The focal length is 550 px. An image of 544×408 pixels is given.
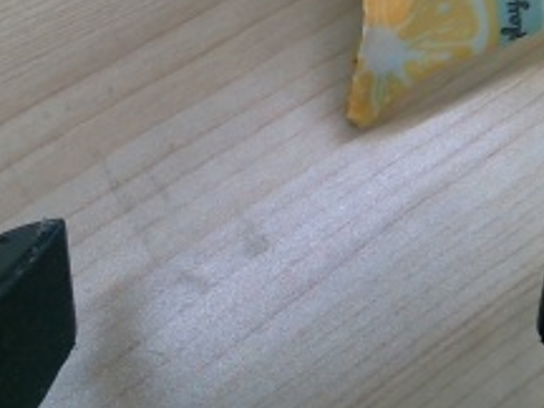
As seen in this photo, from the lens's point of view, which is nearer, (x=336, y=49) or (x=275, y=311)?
(x=275, y=311)

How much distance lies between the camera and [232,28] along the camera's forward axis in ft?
0.469

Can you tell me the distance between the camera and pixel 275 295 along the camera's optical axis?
0.393 ft

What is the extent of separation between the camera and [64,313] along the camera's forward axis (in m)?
0.088

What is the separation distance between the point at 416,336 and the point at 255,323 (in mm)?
35

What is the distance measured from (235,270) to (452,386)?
52 millimetres

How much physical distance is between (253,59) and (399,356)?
0.080 meters

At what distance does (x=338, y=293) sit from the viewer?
0.121 meters

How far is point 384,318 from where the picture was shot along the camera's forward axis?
11.9cm

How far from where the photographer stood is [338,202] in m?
0.128

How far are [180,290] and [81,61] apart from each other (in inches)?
2.56

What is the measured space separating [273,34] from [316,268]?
63 mm

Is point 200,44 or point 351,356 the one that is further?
point 200,44

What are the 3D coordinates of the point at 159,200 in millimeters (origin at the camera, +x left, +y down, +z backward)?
(26, -1, -126)

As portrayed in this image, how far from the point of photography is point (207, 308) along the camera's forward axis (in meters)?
0.118

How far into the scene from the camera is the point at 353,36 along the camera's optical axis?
0.144 meters

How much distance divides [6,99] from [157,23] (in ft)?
0.141

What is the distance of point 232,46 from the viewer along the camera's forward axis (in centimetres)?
14.1

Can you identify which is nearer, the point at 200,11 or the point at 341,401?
the point at 341,401

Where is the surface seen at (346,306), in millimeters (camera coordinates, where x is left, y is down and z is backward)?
(-16, 22, -120)

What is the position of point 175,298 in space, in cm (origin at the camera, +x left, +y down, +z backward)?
(2.1, 2.1, -11.8)
